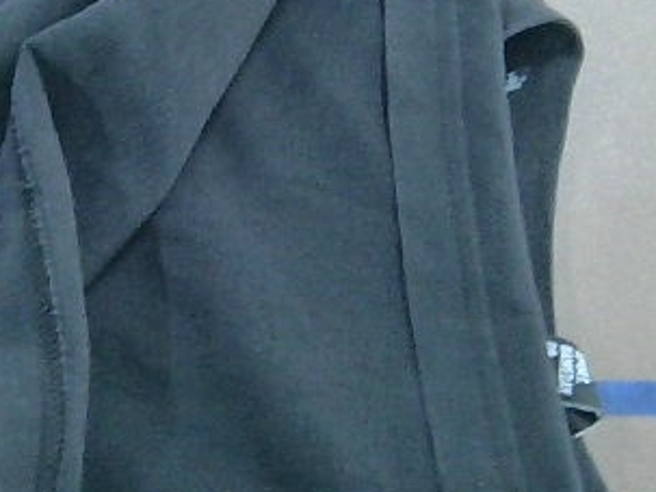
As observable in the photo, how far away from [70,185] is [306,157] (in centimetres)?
7.1

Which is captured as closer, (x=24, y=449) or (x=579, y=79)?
(x=24, y=449)

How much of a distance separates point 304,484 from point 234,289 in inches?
2.20

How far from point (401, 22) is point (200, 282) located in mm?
103

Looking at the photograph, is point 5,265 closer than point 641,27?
Yes

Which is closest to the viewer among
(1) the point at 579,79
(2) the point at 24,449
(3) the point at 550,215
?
(2) the point at 24,449

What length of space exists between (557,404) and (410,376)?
3.7 cm

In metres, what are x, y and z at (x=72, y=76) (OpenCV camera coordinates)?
(-0.074, -0.049, 0.284)

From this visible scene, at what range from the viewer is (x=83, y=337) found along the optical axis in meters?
0.264

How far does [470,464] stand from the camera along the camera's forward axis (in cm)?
26.2

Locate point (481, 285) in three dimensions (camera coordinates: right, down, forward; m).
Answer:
(0.041, 0.011, 0.279)

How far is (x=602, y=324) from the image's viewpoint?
0.981 feet

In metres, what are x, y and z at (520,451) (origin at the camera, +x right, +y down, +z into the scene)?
(0.048, 0.052, 0.259)

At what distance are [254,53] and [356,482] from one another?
0.135 meters

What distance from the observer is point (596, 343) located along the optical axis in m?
0.297

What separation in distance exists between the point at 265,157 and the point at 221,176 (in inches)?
0.57

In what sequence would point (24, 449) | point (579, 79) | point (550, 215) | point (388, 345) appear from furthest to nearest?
point (579, 79) → point (550, 215) → point (388, 345) → point (24, 449)

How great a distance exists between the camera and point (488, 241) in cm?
28.5

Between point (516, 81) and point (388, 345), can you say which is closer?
point (388, 345)

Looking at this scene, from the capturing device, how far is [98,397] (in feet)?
0.879

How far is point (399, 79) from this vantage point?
0.996 ft

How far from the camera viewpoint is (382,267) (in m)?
0.286

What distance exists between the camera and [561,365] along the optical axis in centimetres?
28.3
